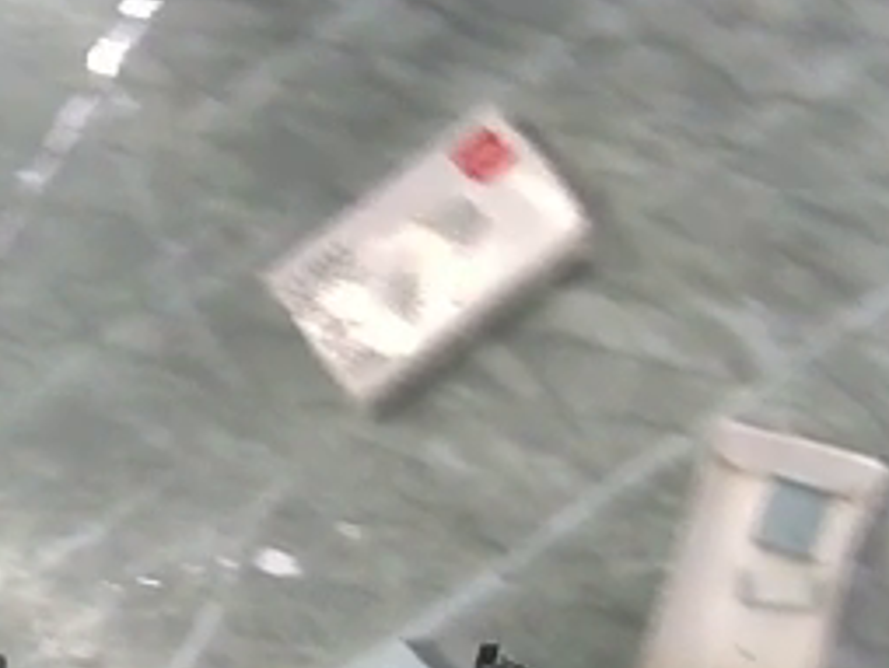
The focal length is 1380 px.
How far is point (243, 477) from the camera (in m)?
0.270
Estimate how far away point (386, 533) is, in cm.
26.6
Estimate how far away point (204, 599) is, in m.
0.272
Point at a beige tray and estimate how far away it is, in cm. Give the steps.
Pixel: (740, 638)
Opposite edges: (678, 557), (842, 607)
Apparent size = √((842 − 678)² + (607 − 557)²) = 171 px
Physical size ≈ 3.1 cm
Depth = focal length × physical size / apparent size = 1380 × 3.1 / 171 = 25.0 cm
